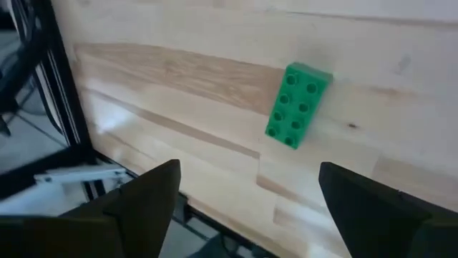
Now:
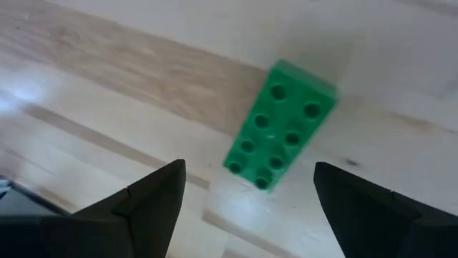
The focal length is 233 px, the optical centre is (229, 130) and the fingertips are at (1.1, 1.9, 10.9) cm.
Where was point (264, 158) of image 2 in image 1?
[288, 123]
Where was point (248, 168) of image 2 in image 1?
[280, 131]
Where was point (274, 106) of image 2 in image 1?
[289, 88]
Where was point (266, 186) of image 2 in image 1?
[292, 142]
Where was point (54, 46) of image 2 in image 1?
[164, 72]
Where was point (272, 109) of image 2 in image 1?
[288, 90]
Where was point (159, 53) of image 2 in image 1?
[224, 68]
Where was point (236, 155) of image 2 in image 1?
[271, 123]
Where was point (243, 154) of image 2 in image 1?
[276, 122]
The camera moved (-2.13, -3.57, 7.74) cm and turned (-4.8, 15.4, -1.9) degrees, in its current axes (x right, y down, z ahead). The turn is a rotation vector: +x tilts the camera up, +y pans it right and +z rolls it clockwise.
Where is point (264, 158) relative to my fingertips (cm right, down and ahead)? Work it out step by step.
Match in image 1: (288, 123)
Lens distortion: small
With the camera's turn undone = (288, 123) rotated by (4.8, -15.4, 1.9) degrees = (225, 105)
Parallax in y = 105 - 158 = -53 px
Pixels from centre = 105 - 130 = -25 px
Depth = (focal length * move down - pixels from centre * move ahead) / parallax = (233 * (-3.57) - (-25) * 7.74) / (-53) = (-831.81 - (-193.5)) / (-53) = -638.31 / (-53) = 12.0 cm
Right of the camera = (x - centre x) * depth / focal length = (264 - 229) * 12.0 / 233 = 1.8 cm
Down from the camera = (y - centre y) * depth / focal length = (158 - 130) * 12.0 / 233 = 1.4 cm
Offset = (right, down, depth) - fingertips = (1.8, 1.4, 12.0) - (1.1, 1.9, 10.9) = (0.7, -0.5, 1.1) cm
Would the fingertips close on that exact spot? maybe
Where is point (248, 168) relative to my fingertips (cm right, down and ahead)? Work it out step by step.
Match in image 1: (280, 131)
Lens distortion: small
With the camera's turn undone = (280, 131) rotated by (4.8, -15.4, 1.9) degrees = (217, 112)
Parallax in y = 112 - 168 = -56 px
Pixels from centre = 112 - 130 = -18 px
Depth = (focal length * move down - pixels from centre * move ahead) / parallax = (233 * (-3.57) - (-18) * 7.74) / (-56) = (-831.81 - (-139.32)) / (-56) = -692.49 / (-56) = 12.4 cm
Right of the camera = (x - centre x) * depth / focal length = (248 - 229) * 12.4 / 233 = 1.0 cm
Down from the camera = (y - centre y) * depth / focal length = (168 - 130) * 12.4 / 233 = 2.0 cm
Offset = (right, down, depth) - fingertips = (1.0, 2.0, 12.4) - (1.1, 1.9, 10.9) = (-0.1, 0.1, 1.5) cm
Would the fingertips close on that exact spot? maybe
